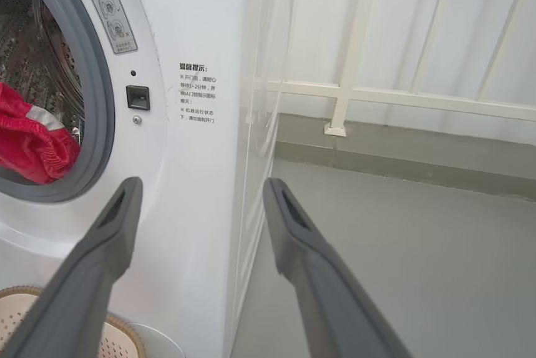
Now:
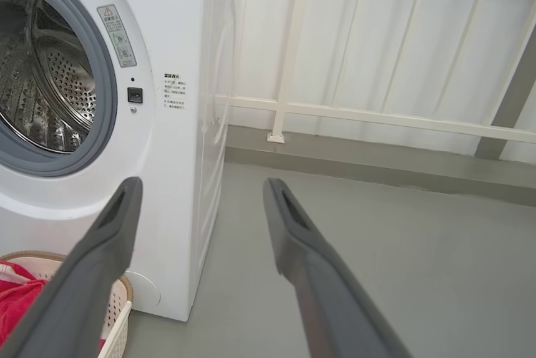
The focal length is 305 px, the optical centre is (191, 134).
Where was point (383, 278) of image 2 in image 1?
[487, 330]
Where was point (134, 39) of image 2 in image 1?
[130, 6]
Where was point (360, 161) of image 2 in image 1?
[445, 161]
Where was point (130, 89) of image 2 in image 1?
[130, 89]
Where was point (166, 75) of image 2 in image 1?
[182, 67]
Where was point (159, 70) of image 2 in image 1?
[170, 58]
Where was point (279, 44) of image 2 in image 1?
[342, 15]
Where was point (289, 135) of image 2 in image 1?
[351, 125]
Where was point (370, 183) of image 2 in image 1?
[457, 189]
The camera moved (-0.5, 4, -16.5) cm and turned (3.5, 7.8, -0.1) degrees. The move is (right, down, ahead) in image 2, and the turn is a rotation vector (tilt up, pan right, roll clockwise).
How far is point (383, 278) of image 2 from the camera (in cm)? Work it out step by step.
In image 1: (487, 330)
Lens distortion: too large to triangulate
Estimated depth ≈ 72.6 cm
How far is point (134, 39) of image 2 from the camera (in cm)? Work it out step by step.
In image 1: (130, 6)
Lens distortion: small
With the camera's turn undone = (130, 6) rotated by (-3.5, -7.8, 0.1) degrees = (88, 23)
Disparity in x = 88 - 134 = -46 px
Pixels from centre = 88 - 191 = -103 px
Depth = (focal length * move right - pixels from centre * move ahead) / disparity = (305 * (-0.5) - (-103) * (-16.5)) / (-46) = (-152.5 - 1699.5) / (-46) = -1852 / (-46) = 40.3 cm
